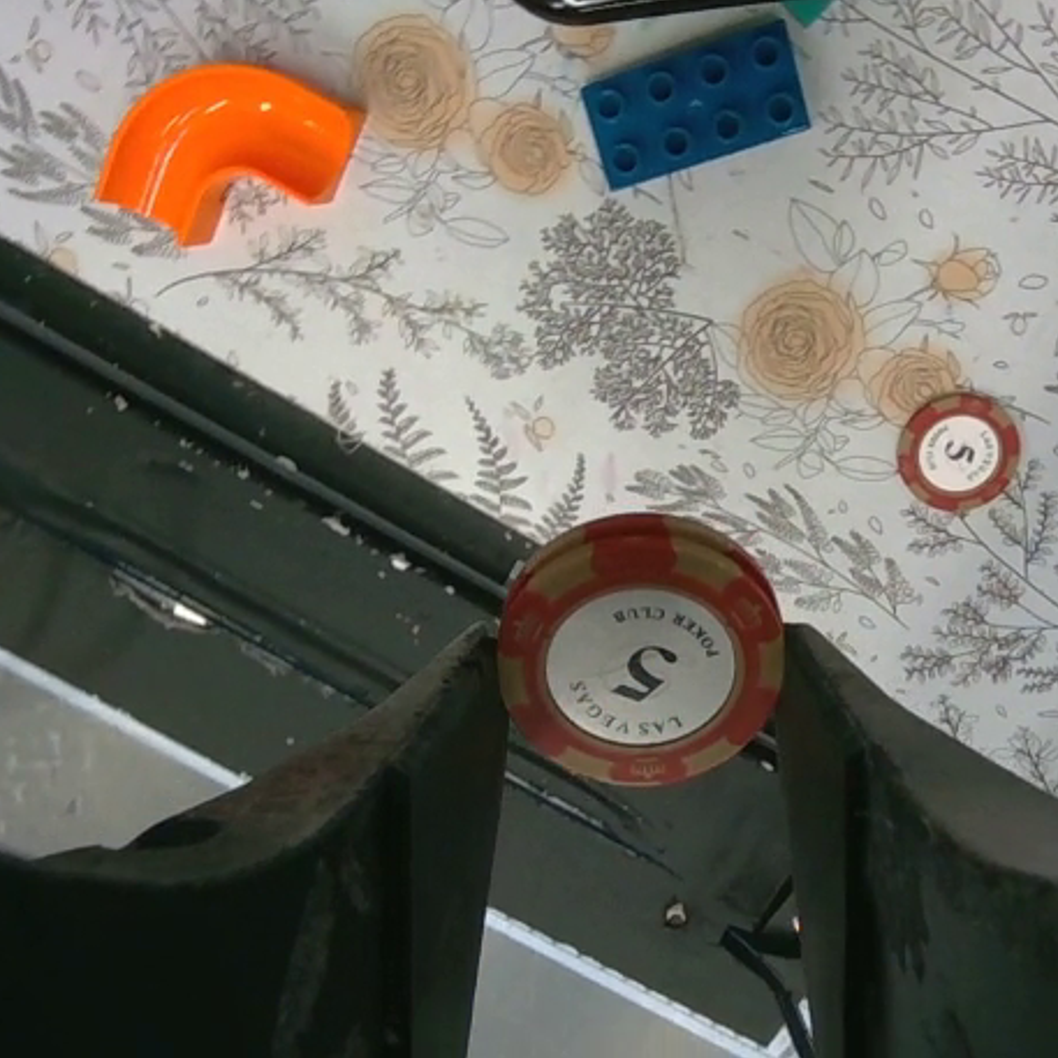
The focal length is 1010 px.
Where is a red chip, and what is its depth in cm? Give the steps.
Pixel: (959, 434)
Edge pixels: (910, 418), (1008, 484)
Span in pixels = √((1008 − 910)² + (484 − 418)²) = 118 px
Actual span ≈ 4.0 cm
Depth = focal length × actual span ÷ span in pixels = 1010 × 4.0 ÷ 118 = 34.2 cm
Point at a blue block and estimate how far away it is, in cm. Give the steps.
Pixel: (707, 100)
Edge pixels: (595, 138), (797, 71)
Span in pixels = √((797 − 595)² + (138 − 71)²) = 213 px
Actual span ≈ 6.3 cm
Depth = focal length × actual span ÷ span in pixels = 1010 × 6.3 ÷ 213 = 29.9 cm
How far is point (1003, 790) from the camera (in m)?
0.08
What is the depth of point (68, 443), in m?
0.36
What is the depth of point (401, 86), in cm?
31.3
